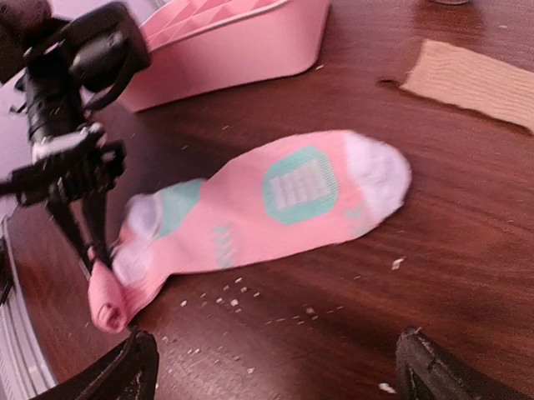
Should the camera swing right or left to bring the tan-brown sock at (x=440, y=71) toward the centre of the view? right
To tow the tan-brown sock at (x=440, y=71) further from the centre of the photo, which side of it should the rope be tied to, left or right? right
